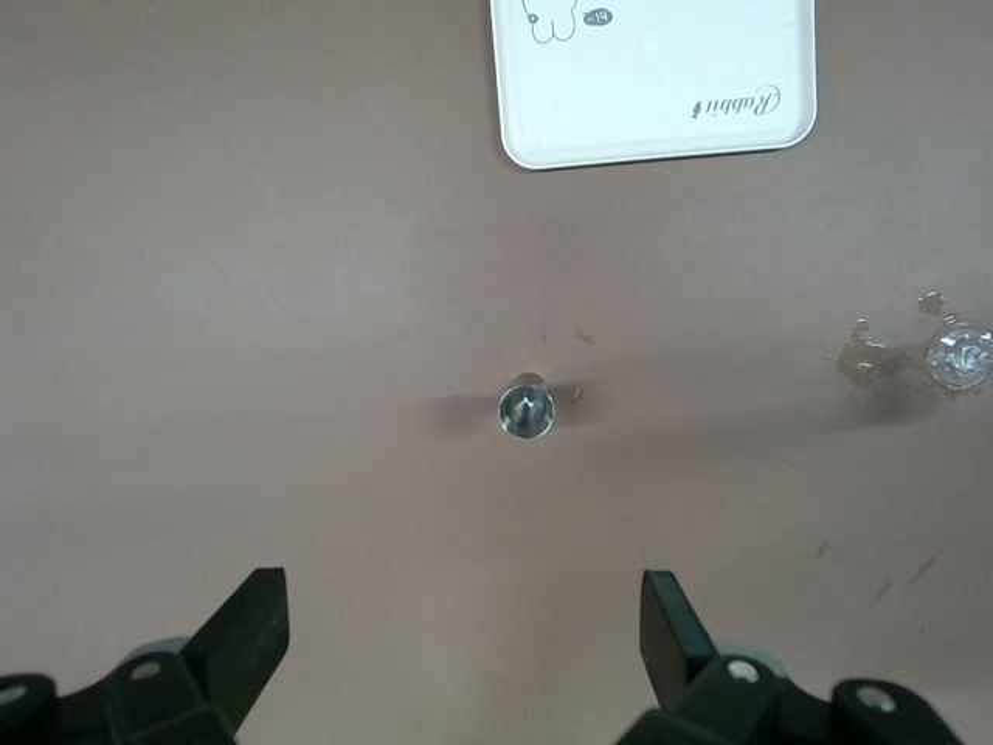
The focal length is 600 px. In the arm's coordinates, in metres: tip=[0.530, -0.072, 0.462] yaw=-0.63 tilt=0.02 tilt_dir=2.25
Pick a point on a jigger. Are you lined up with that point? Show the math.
Jigger: pixel (525, 408)
Going straight down, the gripper lands at: (498, 415)
Offset right in the image: about 0.023 m
Offset up in the image: about 0.007 m
Image right, in the arm's axes = (cos(yaw), sin(yaw)) = (cos(-0.63), sin(-0.63)) = (0.808, -0.589)
Image up, in the arm's axes = (-sin(yaw), cos(yaw)) = (0.589, 0.808)
Move = offset right * image right + offset up * image up = 0.023 * (0.808, -0.589) + 0.007 * (0.589, 0.808) = (0.023, -0.008) m
Target = tip + move = (0.530, -0.072) + (0.023, -0.008) = (0.553, -0.080) m
Length of the move = sqrt(0.023^2 + (-0.008)^2) = 0.024 m
Lined up (within 0.02 m)? 0.024 >= 0.02, so no
